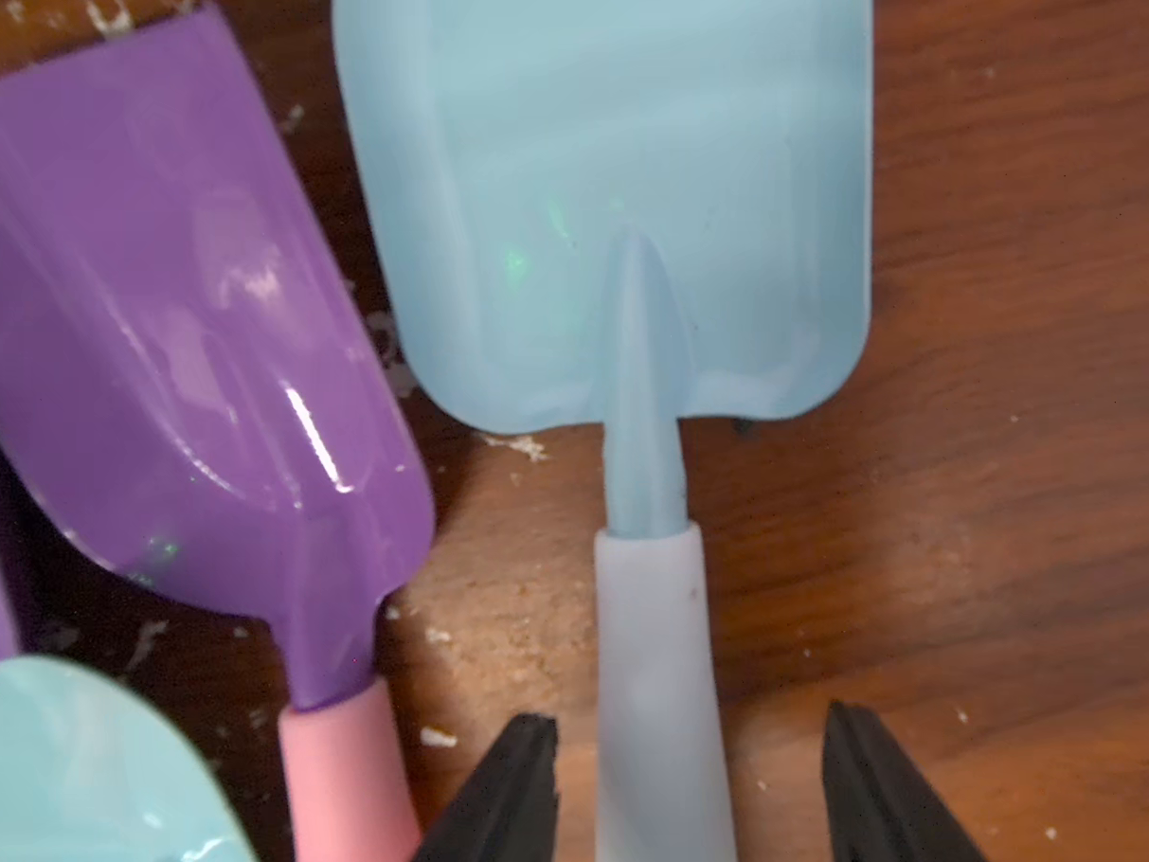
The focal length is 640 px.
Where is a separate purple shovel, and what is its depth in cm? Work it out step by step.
Position in the image: (80, 212)
Edges: (79, 547), (377, 360)
Apparent size = √((377 − 79)² + (547 − 360)²) = 352 px
True size ≈ 5.6 cm
Distance = focal length × true size / apparent size = 640 × 5.6 / 352 = 10.2 cm
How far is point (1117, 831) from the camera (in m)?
0.114
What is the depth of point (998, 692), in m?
0.114
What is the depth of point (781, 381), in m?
0.107
